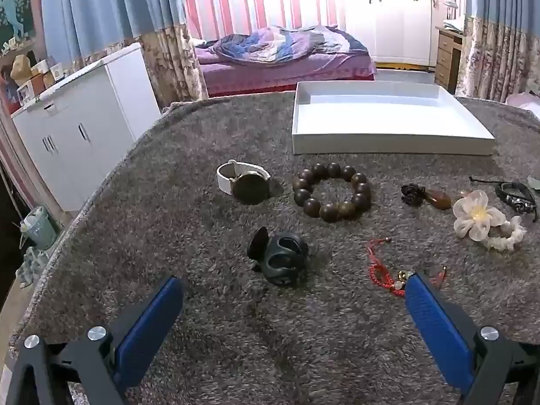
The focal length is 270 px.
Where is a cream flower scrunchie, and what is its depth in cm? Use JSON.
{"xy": [485, 220], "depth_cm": 23.1}
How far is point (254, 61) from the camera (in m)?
2.058
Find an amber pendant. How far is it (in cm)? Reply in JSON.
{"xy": [442, 200], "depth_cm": 28.5}
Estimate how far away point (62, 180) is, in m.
1.248
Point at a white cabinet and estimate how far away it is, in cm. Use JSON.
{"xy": [74, 120], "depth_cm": 98.3}
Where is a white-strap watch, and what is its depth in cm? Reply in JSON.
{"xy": [243, 181], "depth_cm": 30.6}
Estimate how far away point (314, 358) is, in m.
0.182
